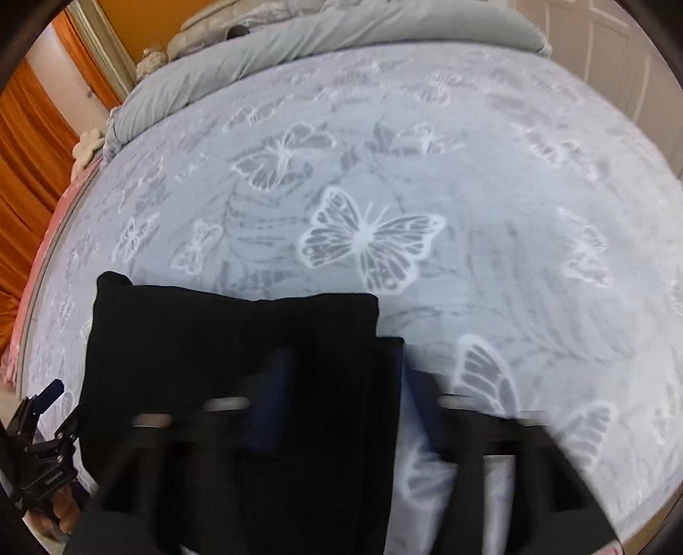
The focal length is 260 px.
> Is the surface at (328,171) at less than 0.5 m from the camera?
Yes.
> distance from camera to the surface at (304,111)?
That's 0.339 m.
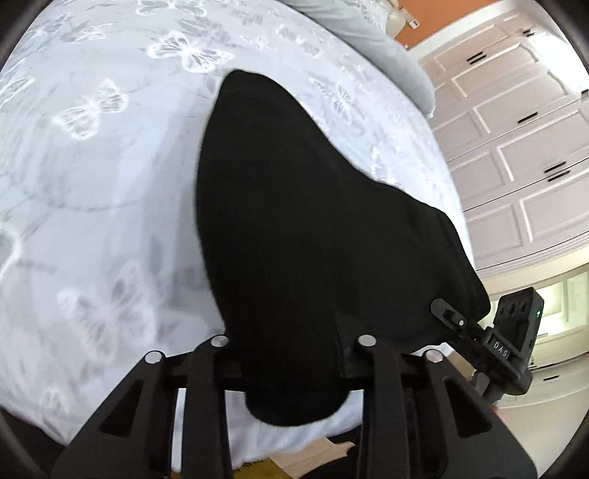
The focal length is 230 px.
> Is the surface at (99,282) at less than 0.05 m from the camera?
No.
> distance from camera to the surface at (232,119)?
That's 0.147 m.
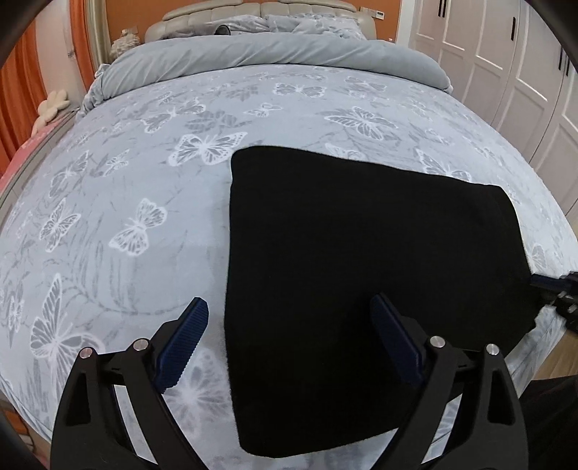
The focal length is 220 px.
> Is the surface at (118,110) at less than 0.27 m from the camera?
No.
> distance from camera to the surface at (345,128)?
That's 0.323 m.
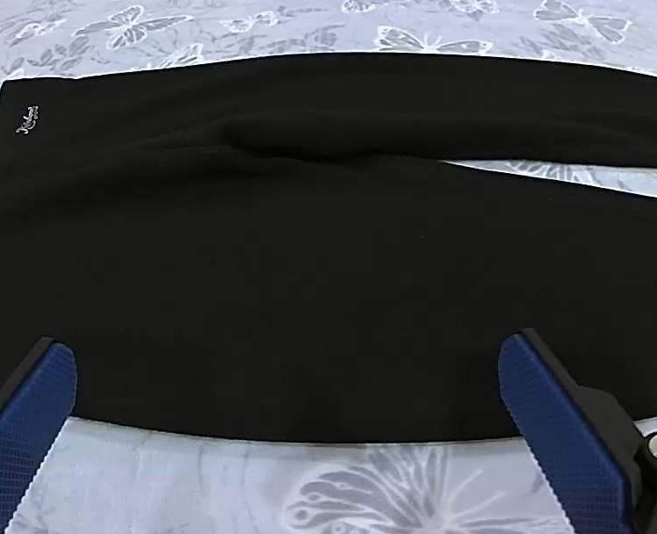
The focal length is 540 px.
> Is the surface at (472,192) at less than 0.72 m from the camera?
Yes.
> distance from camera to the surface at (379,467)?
That's 0.238 m.
